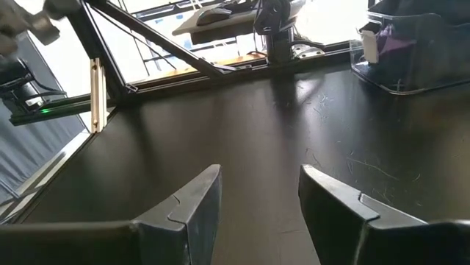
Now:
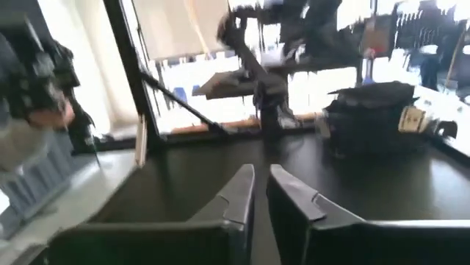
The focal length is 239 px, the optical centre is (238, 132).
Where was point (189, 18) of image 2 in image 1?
out of view
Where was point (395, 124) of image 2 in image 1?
out of view
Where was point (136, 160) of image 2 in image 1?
[94, 123]
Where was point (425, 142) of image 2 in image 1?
out of view
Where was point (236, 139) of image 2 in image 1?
[232, 81]
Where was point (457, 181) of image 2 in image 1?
out of view
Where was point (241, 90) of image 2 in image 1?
[236, 21]
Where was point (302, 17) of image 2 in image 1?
out of view
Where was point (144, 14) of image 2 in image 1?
out of view
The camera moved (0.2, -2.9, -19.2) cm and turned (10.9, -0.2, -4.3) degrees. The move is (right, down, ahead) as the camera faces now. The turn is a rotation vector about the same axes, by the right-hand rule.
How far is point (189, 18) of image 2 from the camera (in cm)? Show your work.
Match in image 1: out of view, so can't triangulate
Estimated depth: about 297.6 cm
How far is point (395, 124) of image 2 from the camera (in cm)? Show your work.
Match in image 1: out of view, so can't triangulate
Estimated depth: about 49.2 cm
